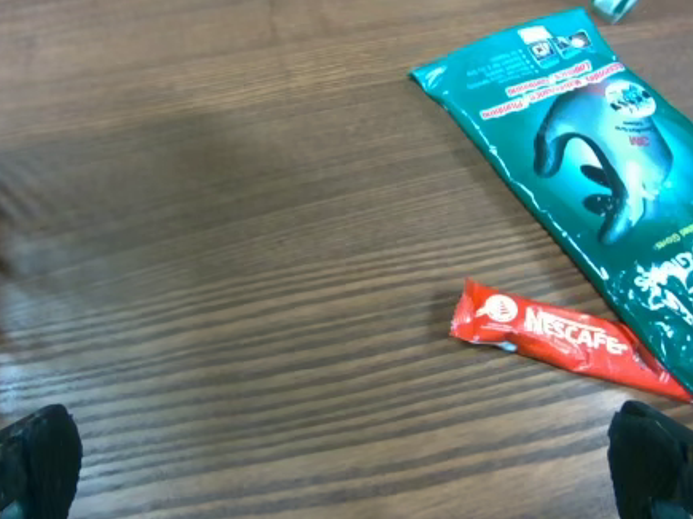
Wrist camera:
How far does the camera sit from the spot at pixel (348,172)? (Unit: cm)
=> ~30.0 centimetres
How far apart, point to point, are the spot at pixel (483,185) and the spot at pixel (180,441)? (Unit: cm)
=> ~20.7 centimetres
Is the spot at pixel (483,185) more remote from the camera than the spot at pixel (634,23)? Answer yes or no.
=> no
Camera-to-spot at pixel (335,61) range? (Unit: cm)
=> ~34.4 centimetres
